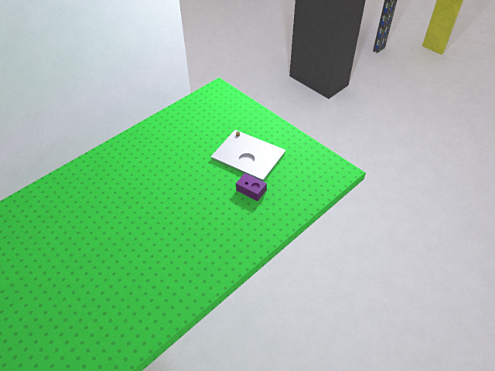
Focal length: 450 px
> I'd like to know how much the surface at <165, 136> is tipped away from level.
0°.
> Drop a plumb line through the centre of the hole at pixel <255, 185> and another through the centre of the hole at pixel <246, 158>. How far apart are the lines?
11 cm.
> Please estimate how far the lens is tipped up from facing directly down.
41°.
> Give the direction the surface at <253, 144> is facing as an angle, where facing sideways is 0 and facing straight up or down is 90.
90°.
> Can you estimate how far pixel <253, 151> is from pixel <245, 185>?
14 cm.
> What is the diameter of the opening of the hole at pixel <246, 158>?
4 cm.
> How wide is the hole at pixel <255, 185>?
2 cm.
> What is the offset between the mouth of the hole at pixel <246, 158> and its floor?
1 cm.
